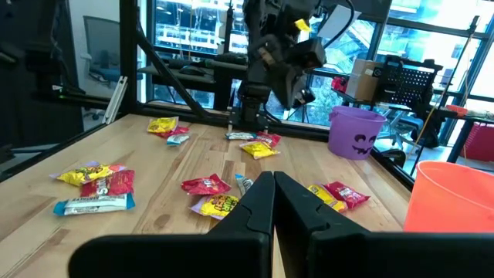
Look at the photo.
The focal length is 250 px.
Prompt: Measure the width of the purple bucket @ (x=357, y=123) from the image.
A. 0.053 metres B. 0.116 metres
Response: B

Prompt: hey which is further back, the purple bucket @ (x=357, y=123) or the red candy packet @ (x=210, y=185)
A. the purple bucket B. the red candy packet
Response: A

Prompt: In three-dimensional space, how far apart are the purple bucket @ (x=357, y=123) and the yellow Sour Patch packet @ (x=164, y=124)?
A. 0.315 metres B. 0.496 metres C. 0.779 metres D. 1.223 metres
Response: B

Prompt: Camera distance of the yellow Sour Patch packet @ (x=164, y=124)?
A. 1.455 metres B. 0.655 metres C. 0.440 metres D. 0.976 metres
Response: B

